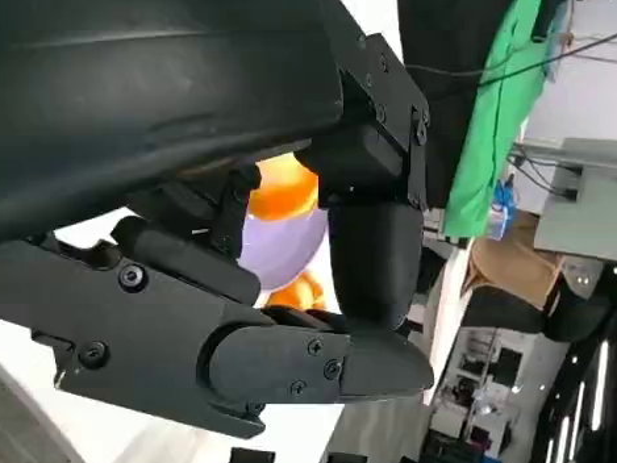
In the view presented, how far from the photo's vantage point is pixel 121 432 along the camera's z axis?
31.3 centimetres

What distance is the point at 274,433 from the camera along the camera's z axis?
0.540 metres

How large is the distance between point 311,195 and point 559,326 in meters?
1.990

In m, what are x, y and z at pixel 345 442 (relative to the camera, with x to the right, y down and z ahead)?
(0.256, 1.478, 3.518)

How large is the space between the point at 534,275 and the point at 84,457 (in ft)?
4.088

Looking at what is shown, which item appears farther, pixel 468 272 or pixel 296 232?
pixel 468 272

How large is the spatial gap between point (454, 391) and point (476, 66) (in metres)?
5.419

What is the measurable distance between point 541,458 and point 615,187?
15.803 ft

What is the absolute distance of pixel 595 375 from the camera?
5033 millimetres

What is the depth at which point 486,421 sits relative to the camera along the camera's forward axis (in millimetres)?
5430

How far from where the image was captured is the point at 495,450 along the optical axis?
530.4 cm

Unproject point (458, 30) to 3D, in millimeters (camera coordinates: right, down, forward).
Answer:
(229, -307, 791)

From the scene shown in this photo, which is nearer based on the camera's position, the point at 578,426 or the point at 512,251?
the point at 512,251

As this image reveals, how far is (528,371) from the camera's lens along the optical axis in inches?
212.82

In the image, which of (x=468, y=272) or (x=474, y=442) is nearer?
(x=468, y=272)

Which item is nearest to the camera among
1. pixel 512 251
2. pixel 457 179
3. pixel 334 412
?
pixel 334 412

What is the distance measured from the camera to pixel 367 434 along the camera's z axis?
13.247 feet

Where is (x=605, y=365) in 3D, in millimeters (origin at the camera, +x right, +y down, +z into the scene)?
(3050, 1372, 4993)

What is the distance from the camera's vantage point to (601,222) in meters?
1.292

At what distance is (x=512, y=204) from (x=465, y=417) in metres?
4.812

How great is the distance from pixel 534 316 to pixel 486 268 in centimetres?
85.5

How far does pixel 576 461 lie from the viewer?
4.889 m

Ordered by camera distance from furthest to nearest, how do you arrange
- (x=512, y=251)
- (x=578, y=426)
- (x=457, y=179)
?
(x=578, y=426) → (x=512, y=251) → (x=457, y=179)
